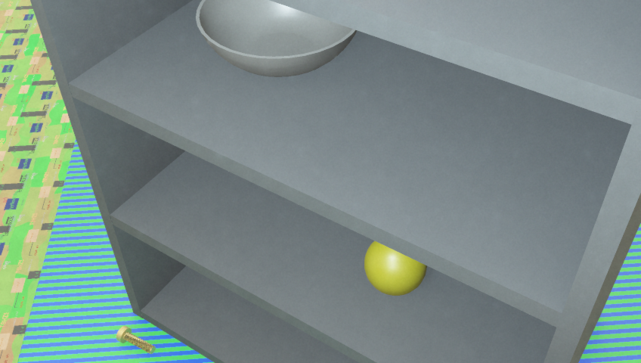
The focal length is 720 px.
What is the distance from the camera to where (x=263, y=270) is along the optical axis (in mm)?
690

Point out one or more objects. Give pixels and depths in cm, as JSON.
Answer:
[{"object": "bolt", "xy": [134, 339], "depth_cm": 83.4}, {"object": "ball", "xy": [392, 270], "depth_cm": 62.9}, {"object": "bowl", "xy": [270, 36], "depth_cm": 66.9}]

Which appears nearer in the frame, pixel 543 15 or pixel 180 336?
pixel 543 15

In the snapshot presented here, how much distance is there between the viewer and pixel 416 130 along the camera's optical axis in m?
0.577

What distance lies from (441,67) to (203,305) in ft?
1.370

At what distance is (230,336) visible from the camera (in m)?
0.834

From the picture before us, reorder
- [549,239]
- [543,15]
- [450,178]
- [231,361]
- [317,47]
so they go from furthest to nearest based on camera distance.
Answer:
[231,361] > [317,47] > [450,178] > [549,239] > [543,15]

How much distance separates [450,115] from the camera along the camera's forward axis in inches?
23.21

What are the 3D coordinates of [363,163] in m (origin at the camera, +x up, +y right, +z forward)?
(0.013, 0.033, 0.549)

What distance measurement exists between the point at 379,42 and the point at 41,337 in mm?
528

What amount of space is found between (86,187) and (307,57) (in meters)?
0.570

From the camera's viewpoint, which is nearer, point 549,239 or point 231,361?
point 549,239

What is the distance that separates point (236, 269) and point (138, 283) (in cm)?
19.8

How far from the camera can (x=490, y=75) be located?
372mm

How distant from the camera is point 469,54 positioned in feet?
1.220

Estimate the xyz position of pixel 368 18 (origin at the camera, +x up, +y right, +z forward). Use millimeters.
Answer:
(89, 26, 395)

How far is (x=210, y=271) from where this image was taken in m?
0.691

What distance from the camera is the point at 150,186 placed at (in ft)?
2.540
